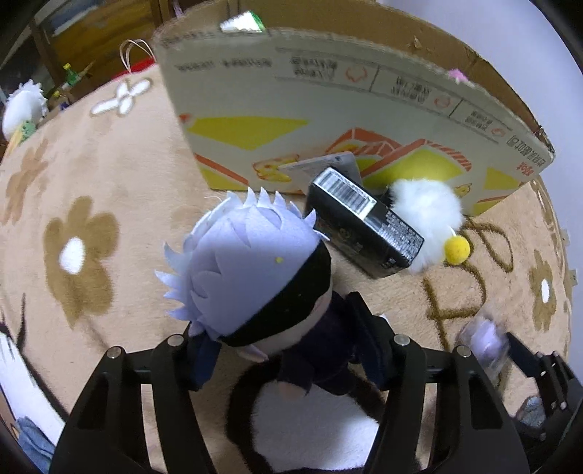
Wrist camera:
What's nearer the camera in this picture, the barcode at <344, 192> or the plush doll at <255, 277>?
the plush doll

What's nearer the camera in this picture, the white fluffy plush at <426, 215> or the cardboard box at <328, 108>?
the cardboard box

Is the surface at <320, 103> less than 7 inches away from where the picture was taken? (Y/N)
Y

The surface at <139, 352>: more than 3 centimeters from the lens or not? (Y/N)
Y

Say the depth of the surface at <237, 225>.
74 millimeters

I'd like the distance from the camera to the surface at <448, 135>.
78 millimeters

